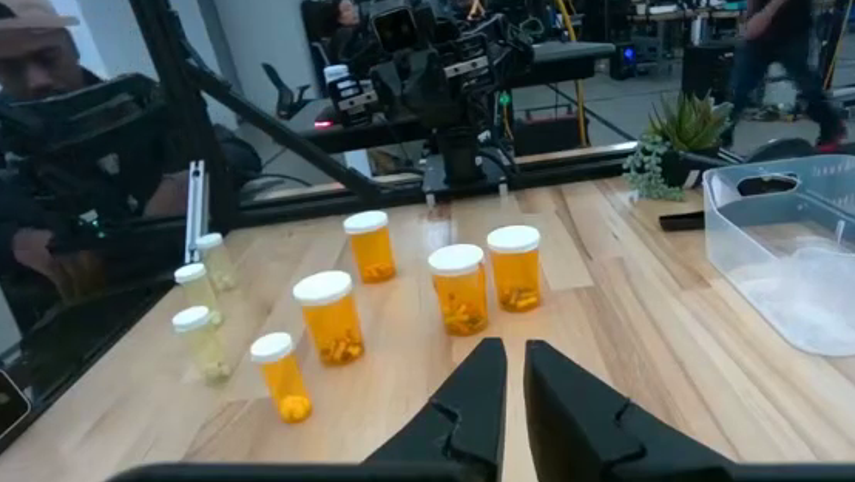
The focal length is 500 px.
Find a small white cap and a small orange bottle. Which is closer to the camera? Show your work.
Small white cap: at (456, 260), depth: about 39.8 cm
Small orange bottle: at (270, 351), depth: about 32.6 cm
Comparison: 32.6 < 39.8
Closer to the camera: small orange bottle
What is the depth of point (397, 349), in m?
0.414
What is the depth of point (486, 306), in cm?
42.5
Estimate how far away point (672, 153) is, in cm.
61.5
